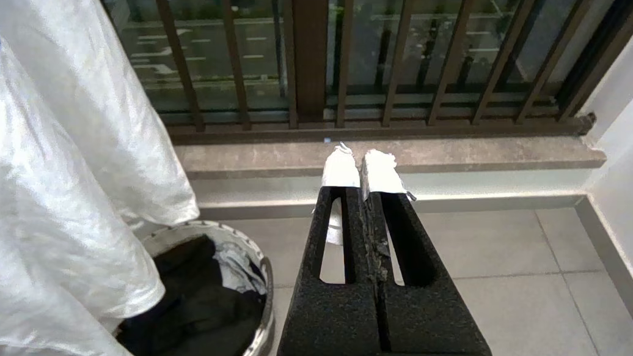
the surface at column 539, row 353 depth from viewpoint	39 inches
the surface at column 611, row 144 depth from viewpoint	40 inches
foreground pick, the surface at column 176, row 319 vs the surface at column 537, row 259	the surface at column 176, row 319
farther of the surface at column 545, row 5 and the surface at column 444, row 134	the surface at column 444, row 134
the surface at column 160, row 27 depth value	34 inches
distance from the surface at column 537, row 259 to the surface at column 444, row 134	19 inches
